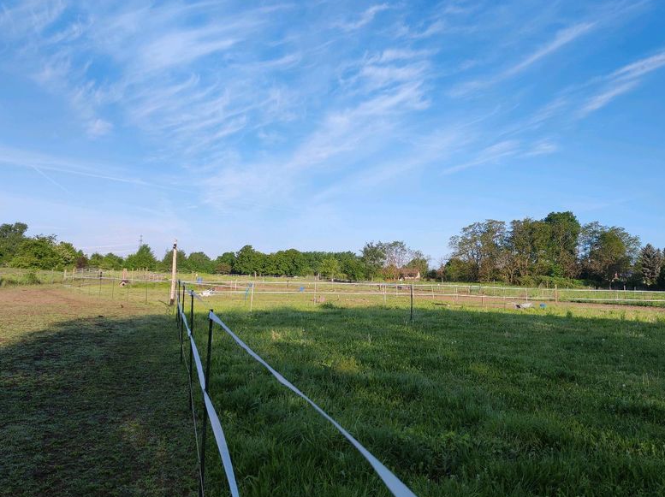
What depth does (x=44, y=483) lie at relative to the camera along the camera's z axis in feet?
11.9

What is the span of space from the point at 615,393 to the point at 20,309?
59.1 ft

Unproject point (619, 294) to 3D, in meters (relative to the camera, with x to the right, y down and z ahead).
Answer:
(26.02, 4.23, 39.74)

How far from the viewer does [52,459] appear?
13.3 feet

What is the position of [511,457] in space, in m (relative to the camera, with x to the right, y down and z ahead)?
(1.51, 1.75, 3.75)

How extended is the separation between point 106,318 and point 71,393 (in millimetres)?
9462

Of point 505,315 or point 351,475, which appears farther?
point 505,315

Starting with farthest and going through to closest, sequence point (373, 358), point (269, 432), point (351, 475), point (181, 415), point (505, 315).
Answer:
point (505, 315) → point (373, 358) → point (181, 415) → point (269, 432) → point (351, 475)

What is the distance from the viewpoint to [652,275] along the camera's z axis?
66.4 m

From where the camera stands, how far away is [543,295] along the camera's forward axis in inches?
1504

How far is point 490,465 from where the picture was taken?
3.51m

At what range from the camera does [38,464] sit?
3.94 m

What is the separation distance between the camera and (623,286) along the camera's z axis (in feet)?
206

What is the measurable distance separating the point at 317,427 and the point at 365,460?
0.69m

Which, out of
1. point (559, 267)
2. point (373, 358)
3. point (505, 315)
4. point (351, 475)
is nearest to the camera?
point (351, 475)

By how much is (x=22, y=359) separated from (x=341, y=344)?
548cm

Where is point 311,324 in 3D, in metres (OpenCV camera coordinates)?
(-0.52, 2.02, 12.00)

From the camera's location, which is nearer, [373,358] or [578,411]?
[578,411]

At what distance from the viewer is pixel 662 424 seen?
460 cm

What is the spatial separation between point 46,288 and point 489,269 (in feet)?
191

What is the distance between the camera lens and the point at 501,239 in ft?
233

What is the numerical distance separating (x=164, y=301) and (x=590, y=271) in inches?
2813

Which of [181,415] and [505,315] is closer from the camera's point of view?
[181,415]
